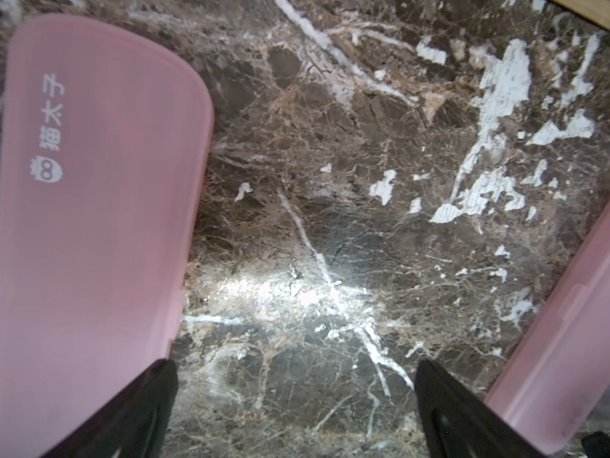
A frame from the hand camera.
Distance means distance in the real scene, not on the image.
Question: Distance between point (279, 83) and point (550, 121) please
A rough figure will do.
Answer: The segment joining point (279, 83) and point (550, 121) has a length of 0.17 meters.

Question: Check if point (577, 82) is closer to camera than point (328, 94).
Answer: no

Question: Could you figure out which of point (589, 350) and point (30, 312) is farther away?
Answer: Of point (589, 350) and point (30, 312), the camera is farther from point (589, 350).

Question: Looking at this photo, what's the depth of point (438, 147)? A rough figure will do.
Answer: Point (438, 147) sits 0.15 meters from the camera.

